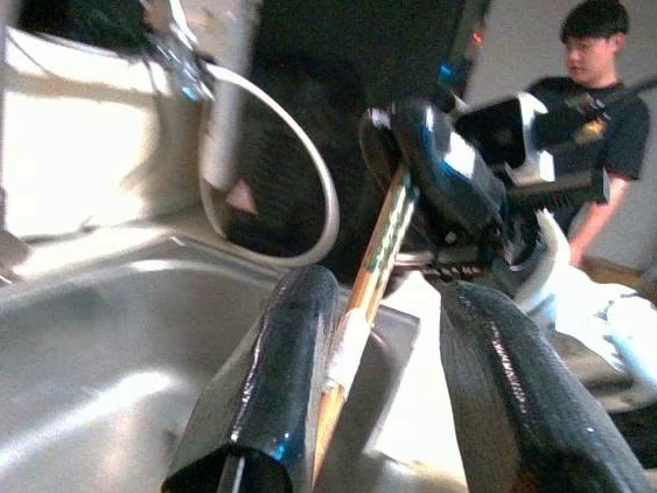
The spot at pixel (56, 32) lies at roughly 52 centimeters from the camera.
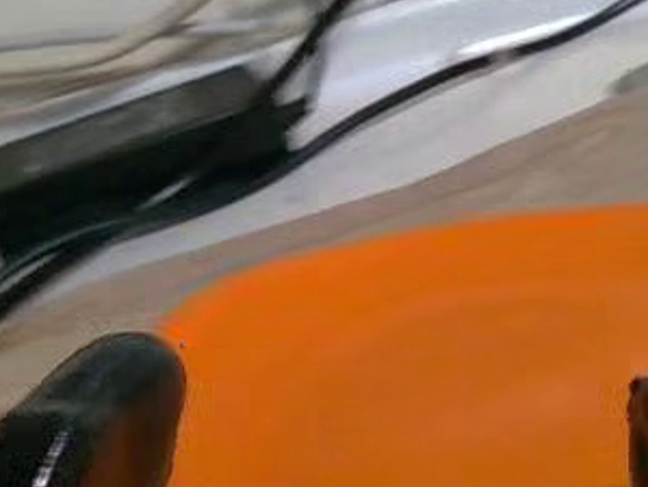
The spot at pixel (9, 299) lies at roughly 32 centimeters from the camera.
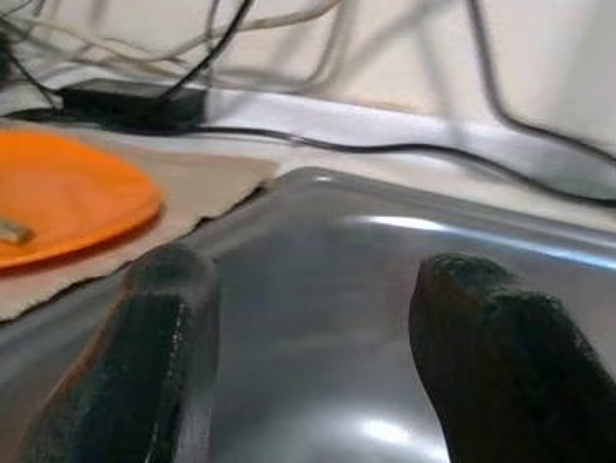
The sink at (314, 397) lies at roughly 46 centimeters from the camera.
